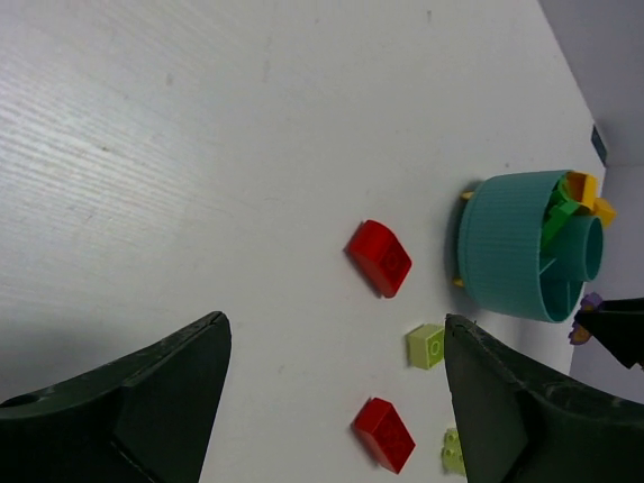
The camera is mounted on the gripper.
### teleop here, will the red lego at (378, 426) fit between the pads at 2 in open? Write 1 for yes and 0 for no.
1

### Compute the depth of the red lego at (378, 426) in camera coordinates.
Close to 0.358 m.

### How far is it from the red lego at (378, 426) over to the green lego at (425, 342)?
Close to 0.085 m.

